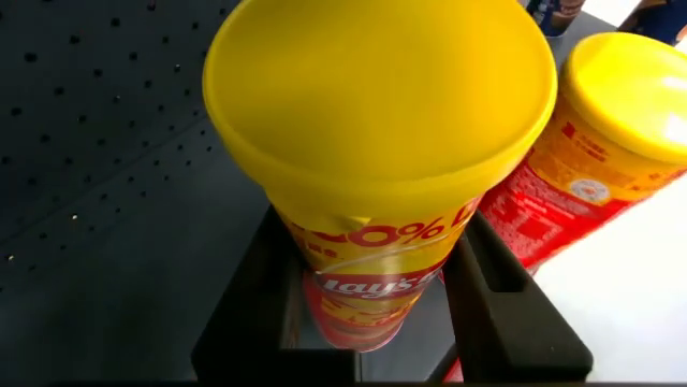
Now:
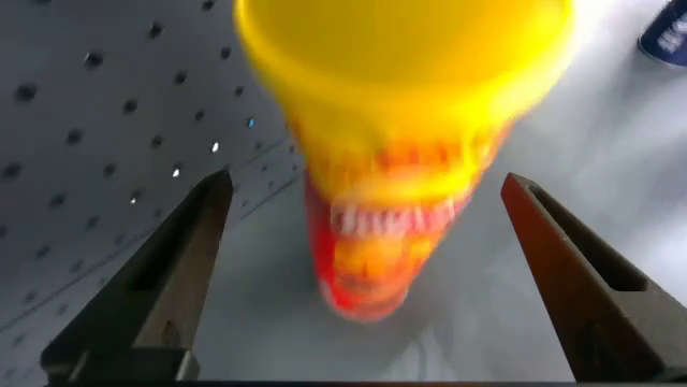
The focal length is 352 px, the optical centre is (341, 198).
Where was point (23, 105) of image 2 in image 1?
[146, 15]
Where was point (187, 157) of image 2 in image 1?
hidden
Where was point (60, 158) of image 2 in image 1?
[154, 55]
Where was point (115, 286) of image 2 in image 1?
on the gripper
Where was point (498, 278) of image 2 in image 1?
hidden
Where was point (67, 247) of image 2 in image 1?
[142, 128]
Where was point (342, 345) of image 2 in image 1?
hidden
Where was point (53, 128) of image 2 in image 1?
[156, 33]
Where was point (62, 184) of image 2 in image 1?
[151, 75]
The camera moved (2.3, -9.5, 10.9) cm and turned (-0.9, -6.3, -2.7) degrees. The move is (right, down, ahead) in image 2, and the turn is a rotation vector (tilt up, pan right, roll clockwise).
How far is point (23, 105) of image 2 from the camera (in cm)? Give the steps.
Same point in image 1: (146, 15)
Lens distortion: small
With the camera's turn undone = (146, 15) rotated by (0.9, 6.3, 2.7) degrees = (201, 10)
Parallax in x = 201 − 23 = 178 px
Pixels from centre = 201 − 341 = -140 px
Depth = (focal length × move right − pixels from centre × move ahead) / parallax = (352 × 2.3 − (-140) × 10.9) / 178 = (809.6 − (-1526)) / 178 = 2335.6 / 178 = 13.1 cm
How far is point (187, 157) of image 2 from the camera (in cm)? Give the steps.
Same point in image 1: hidden, so can't triangulate
Depth ≈ 20.4 cm
